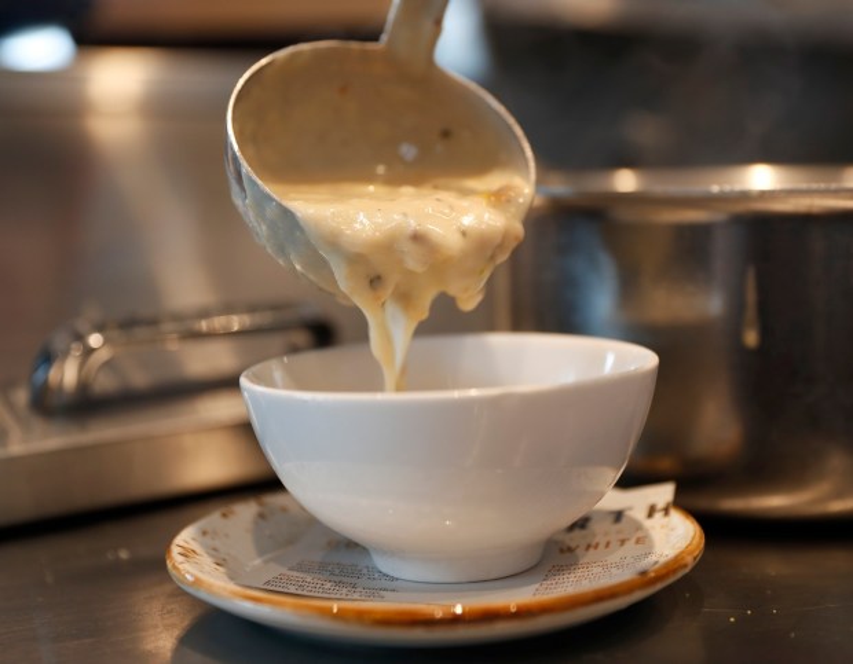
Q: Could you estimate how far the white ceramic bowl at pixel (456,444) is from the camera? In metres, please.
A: The white ceramic bowl at pixel (456,444) sits about 0.474 m away.
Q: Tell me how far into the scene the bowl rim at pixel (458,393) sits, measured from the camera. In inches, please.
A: Around 18.5 in.
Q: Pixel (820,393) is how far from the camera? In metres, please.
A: Roughly 0.551 m.
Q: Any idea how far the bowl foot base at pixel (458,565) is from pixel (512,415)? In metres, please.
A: I'd say 0.055 m.
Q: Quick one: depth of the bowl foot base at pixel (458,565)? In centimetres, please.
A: The bowl foot base at pixel (458,565) sits about 50.3 cm away.
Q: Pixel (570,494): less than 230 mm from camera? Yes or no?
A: no
